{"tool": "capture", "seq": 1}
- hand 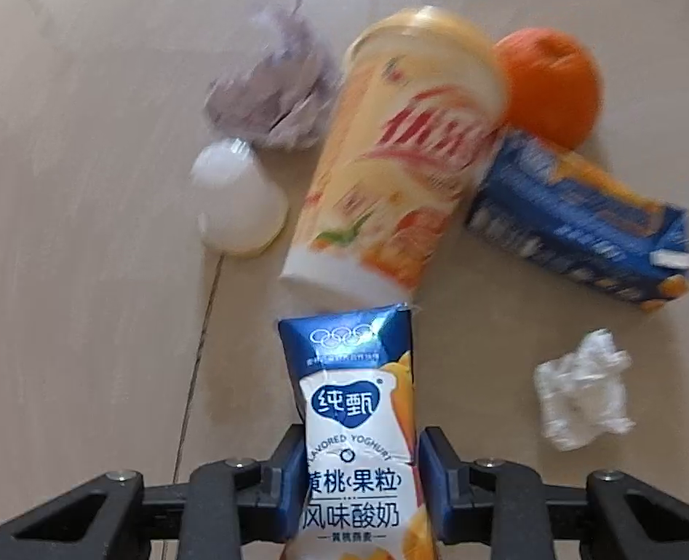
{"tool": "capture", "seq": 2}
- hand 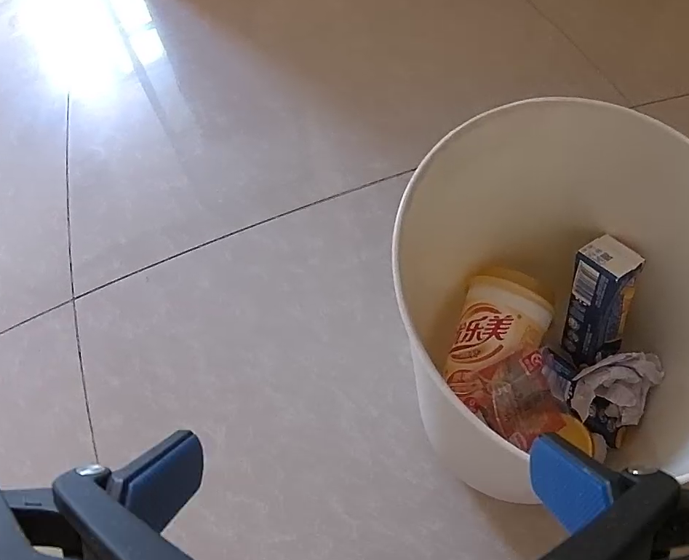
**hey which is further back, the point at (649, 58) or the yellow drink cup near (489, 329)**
point at (649, 58)

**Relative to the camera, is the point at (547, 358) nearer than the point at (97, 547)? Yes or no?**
no

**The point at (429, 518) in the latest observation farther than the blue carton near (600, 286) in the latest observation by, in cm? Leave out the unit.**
6.8

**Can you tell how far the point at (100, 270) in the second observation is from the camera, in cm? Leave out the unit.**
62.4

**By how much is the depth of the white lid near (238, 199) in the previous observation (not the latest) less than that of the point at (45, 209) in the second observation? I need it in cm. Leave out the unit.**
43.7

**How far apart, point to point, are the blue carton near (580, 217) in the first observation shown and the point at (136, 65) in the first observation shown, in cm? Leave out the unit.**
29.3

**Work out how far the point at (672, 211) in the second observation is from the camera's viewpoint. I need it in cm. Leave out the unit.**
32.4

